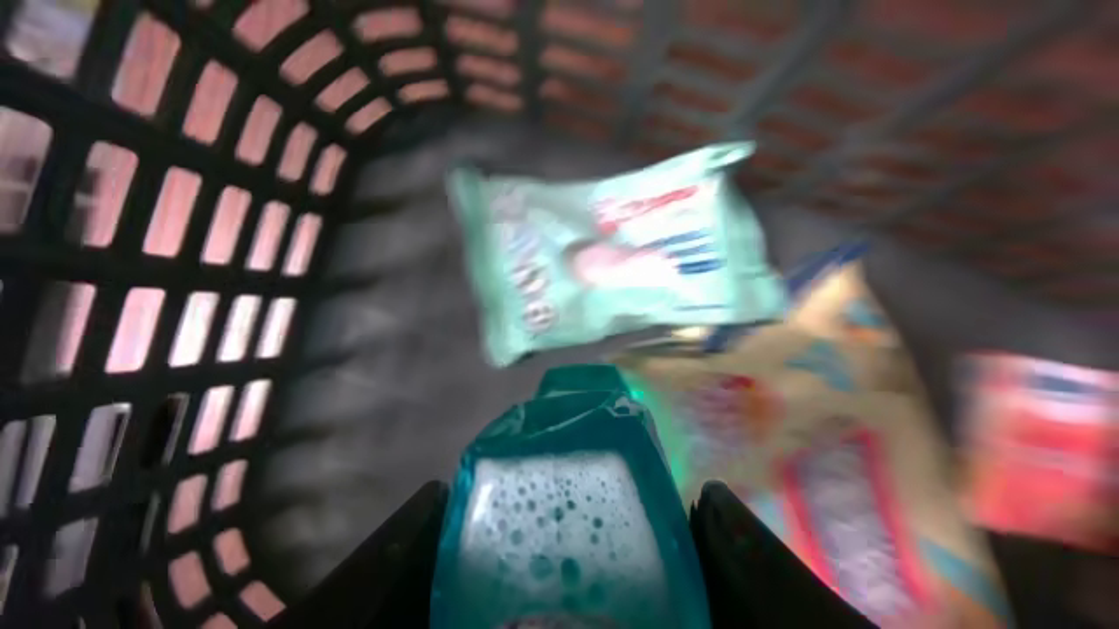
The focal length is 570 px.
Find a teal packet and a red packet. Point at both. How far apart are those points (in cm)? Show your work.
Teal packet: pixel (563, 481), depth ≈ 8.1 cm
Red packet: pixel (1041, 446), depth ≈ 23.2 cm
Offset across the image ≈ 20.0 cm
Depth offset = 23.2 - 8.1 = 15.1 cm
Total distance = √(offset across the image² + depth offset²) = √(20.0² + 15.1²) = 25.1 cm
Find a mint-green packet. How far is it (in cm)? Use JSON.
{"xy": [611, 243], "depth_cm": 21.9}
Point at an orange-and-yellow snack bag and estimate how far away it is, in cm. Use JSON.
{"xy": [824, 456], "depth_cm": 22.4}
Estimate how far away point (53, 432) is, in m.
0.146
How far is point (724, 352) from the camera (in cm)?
23.3
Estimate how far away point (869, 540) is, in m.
0.224
